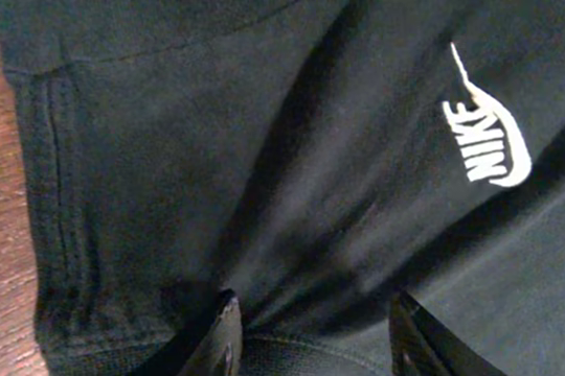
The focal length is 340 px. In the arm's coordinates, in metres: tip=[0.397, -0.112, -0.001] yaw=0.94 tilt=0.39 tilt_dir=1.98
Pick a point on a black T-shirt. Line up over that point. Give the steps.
Black T-shirt: pixel (317, 155)
Spot straight below the gripper: (304, 287)
Gap right in the picture ≈ 0.004 m
Gap up in the picture ≈ 0.042 m
Picture right, in the arm's axes = (cos(yaw), sin(yaw)) = (cos(0.94), sin(0.94)) = (0.590, 0.808)
Picture up, in the arm's axes = (-sin(yaw), cos(yaw)) = (-0.808, 0.590)
Move = gap right × picture right + gap up × picture up = 0.004 × (0.590, 0.808) + 0.042 × (-0.808, 0.590) = (-0.032, 0.028) m
Goal = tip + move = (0.397, -0.112) + (-0.032, 0.028) = (0.365, -0.084) m
Distance to move = √((-0.032)² + 0.028²) = 0.043 m
Already lined up (within 0.02 m)? 0.043 ≥ 0.02, so no
